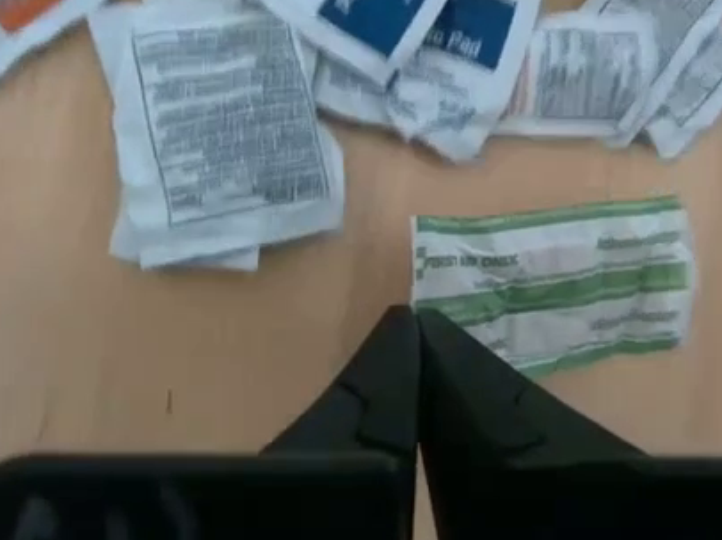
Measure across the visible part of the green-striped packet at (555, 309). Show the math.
Actual span ≈ 3.8 cm
Opposite edges: (547, 210), (560, 366)
Span in the image = √((560 − 547)² + (366 − 210)²) = 157 px
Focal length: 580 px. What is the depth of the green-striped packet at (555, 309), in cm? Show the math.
Distance = focal length × actual span ÷ span in the image = 580 × 3.8 ÷ 157 = 14.0 cm
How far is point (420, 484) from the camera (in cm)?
12.8
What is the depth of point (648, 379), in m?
0.144
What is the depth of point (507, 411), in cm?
6.8
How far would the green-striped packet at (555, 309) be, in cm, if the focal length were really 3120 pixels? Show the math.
Distance = focal length × actual span ÷ span in the image = 3120 × 3.8 ÷ 157 = 75.5 cm
